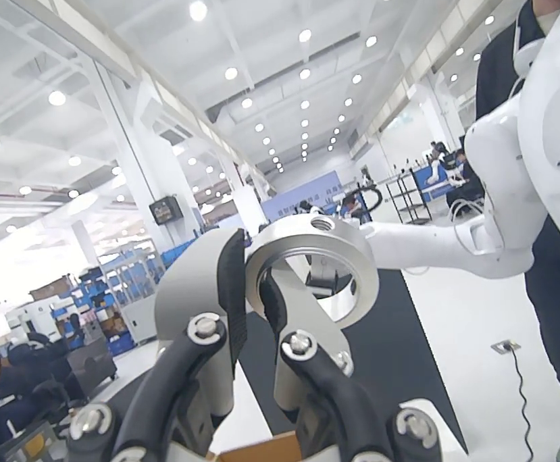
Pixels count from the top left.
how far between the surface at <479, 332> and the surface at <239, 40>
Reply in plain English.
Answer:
537 centimetres
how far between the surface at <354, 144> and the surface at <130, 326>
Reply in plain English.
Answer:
608 centimetres
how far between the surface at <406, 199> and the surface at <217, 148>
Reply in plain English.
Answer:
393 centimetres
